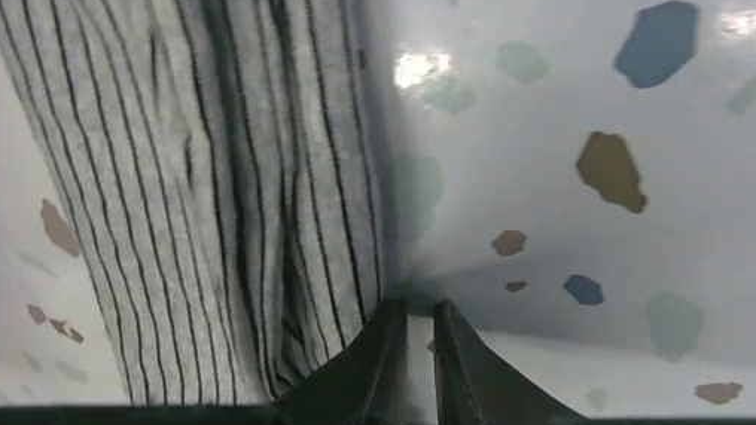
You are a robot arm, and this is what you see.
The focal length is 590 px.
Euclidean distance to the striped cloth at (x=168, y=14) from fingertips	9 centimeters
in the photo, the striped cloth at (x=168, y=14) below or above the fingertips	above
